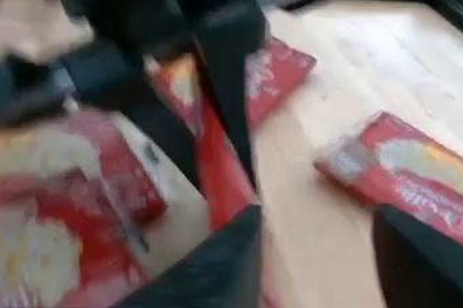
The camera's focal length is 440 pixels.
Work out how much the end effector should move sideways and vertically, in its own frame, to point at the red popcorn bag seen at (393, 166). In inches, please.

2.9 inches to the right, 2.6 inches down

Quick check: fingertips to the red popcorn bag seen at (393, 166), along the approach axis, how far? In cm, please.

18.7 centimetres

